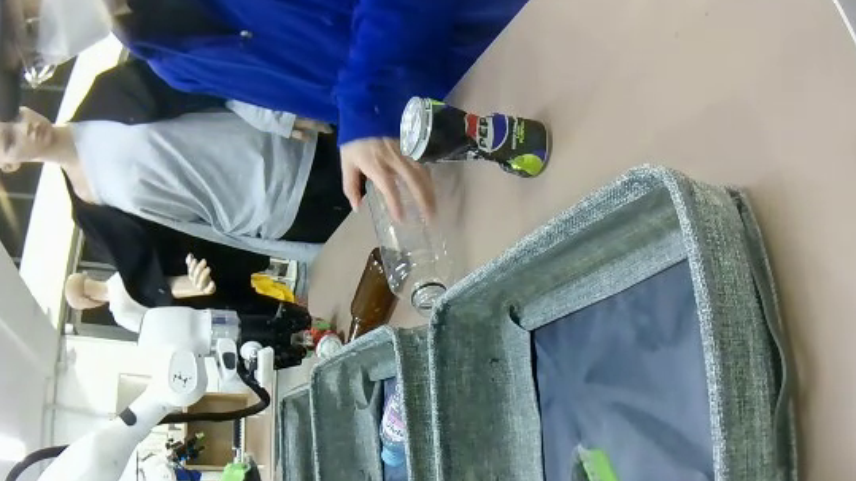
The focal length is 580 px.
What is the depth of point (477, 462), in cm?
49.2
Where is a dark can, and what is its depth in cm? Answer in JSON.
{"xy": [440, 132], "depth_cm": 46.9}
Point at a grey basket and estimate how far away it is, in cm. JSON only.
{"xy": [651, 221], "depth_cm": 34.4}
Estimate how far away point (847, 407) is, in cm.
23.6
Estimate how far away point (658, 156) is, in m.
0.383
